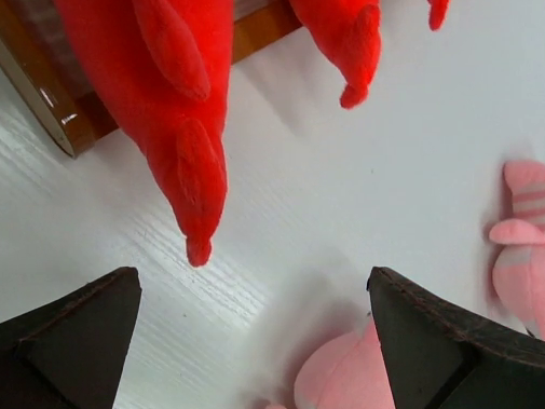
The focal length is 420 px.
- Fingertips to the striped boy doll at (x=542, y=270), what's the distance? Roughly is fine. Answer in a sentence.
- The straight-line distance between the gripper tips and the striped boy doll at (x=542, y=270) is 40 cm.
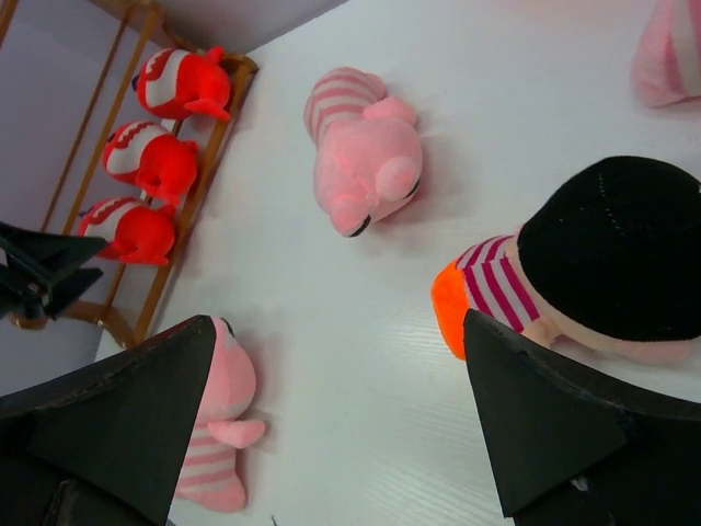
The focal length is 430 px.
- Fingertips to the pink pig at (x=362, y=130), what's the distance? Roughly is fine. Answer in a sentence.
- The straight-line distance between the gripper tips and the pink pig at (x=362, y=130) is 26 cm.
